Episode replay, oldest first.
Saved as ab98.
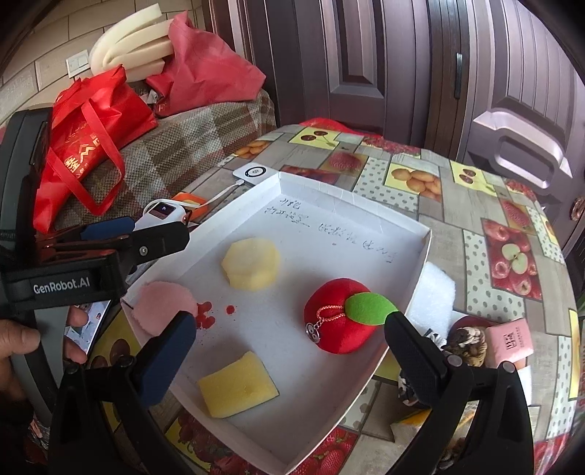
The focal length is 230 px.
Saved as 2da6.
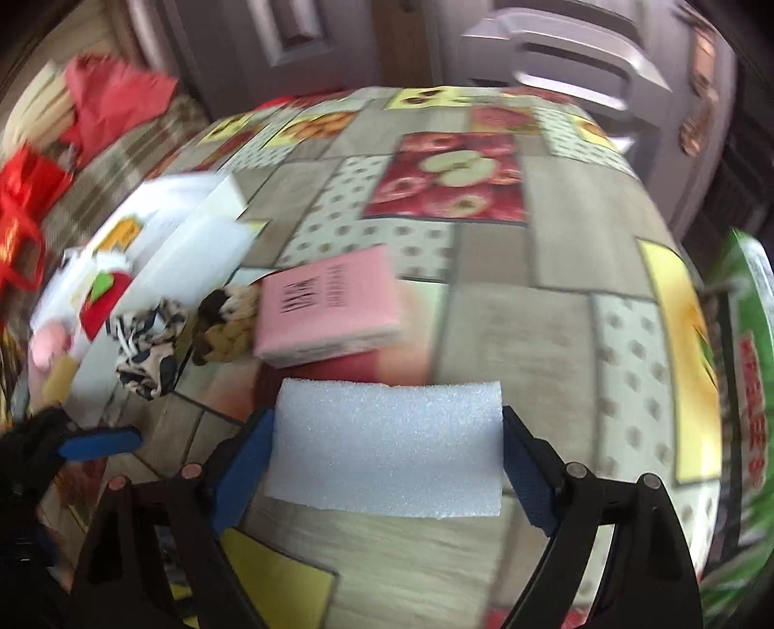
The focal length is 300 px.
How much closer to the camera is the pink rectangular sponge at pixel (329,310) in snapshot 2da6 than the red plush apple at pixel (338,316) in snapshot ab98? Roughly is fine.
0.04m
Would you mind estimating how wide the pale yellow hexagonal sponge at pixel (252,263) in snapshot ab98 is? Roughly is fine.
0.07m
